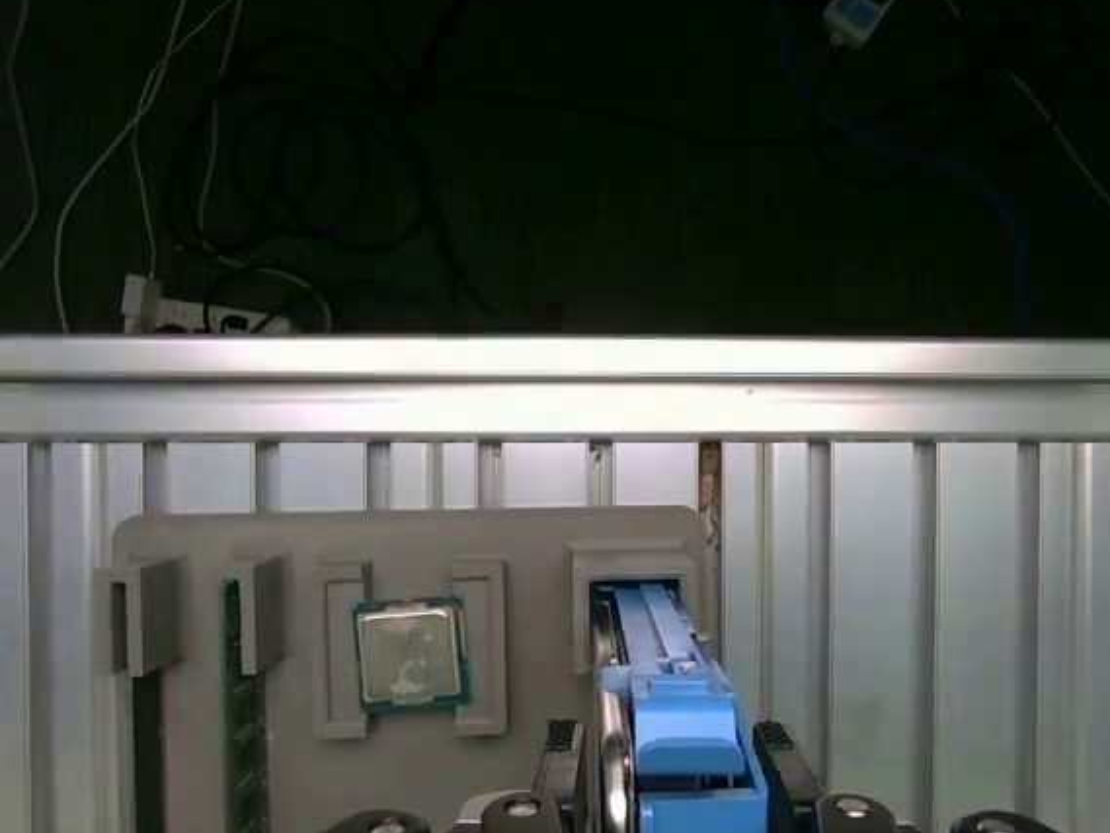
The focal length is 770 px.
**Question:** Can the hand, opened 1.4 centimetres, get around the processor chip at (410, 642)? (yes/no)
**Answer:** no

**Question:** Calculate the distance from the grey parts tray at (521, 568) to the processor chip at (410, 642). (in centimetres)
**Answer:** 4.4

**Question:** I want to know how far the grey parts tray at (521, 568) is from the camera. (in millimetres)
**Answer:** 270

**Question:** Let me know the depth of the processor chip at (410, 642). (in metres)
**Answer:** 0.258

